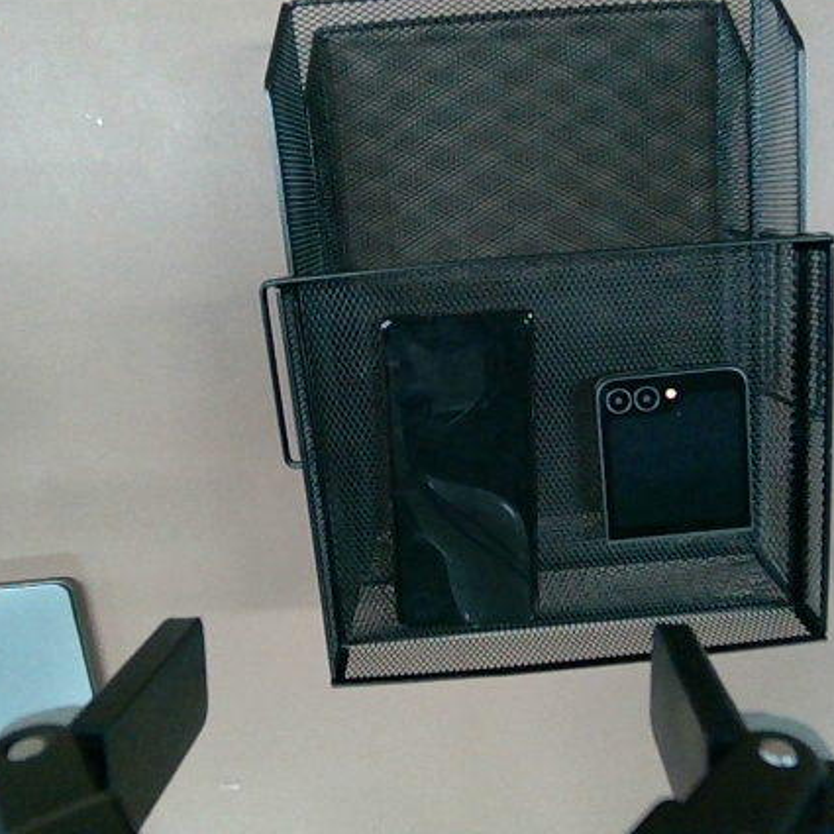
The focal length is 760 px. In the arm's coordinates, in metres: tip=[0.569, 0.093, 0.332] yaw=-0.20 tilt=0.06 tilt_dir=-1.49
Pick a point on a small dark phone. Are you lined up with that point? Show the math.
Small dark phone: pixel (456, 367)
Spot straight below the gripper: (451, 422)
Offset right in the picture ≈ 0.003 m
Offset up in the picture ≈ 0.026 m
Picture right, in the arm's axes = (cos(yaw), sin(yaw)) = (cos(-0.20), sin(-0.20)) = (0.980, -0.199)
Picture up, in the arm's axes = (-sin(yaw), cos(yaw)) = (0.199, 0.980)
Move = offset right · picture right + offset up · picture up = 0.003 · (0.980, -0.199) + 0.026 · (0.199, 0.980) = (0.008, 0.025) m
New position = tip + move = (0.569, 0.093) + (0.008, 0.025) = (0.577, 0.118) m
Distance to move = √(0.008² + 0.025²) = 0.026 m
Lined up (within 0.02 m)? 0.026 ≥ 0.02, so no
